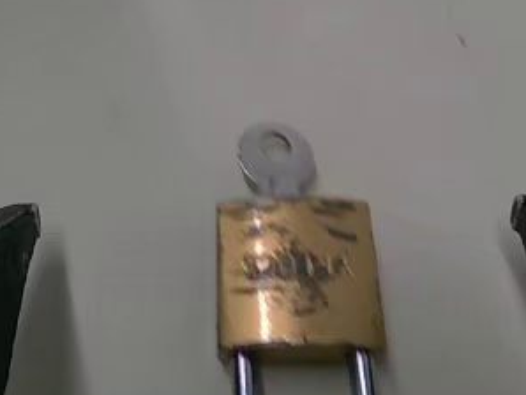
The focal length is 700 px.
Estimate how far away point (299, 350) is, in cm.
9.7
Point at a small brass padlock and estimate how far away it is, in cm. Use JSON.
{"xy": [299, 283], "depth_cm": 10.0}
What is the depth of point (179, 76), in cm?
13.0
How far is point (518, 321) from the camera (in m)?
0.105
